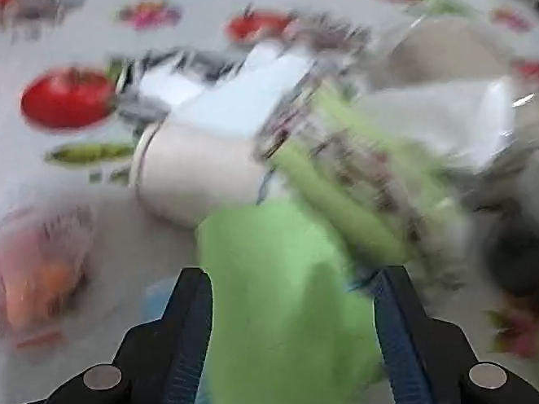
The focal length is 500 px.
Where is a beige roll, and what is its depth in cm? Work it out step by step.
Pixel: (189, 173)
Opposite edges: (186, 226), (208, 133)
Apparent span = √((208 − 186)² + (226 − 133)²) = 96 px
Actual span ≈ 4.3 cm
Depth = focal length × actual span ÷ apparent span = 500 × 4.3 ÷ 96 = 22.4 cm
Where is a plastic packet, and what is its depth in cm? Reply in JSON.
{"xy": [21, 275], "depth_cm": 18.0}
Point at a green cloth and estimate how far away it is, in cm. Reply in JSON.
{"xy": [292, 357], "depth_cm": 15.1}
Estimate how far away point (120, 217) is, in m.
0.238
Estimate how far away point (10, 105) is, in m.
0.285
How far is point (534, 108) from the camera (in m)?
0.247
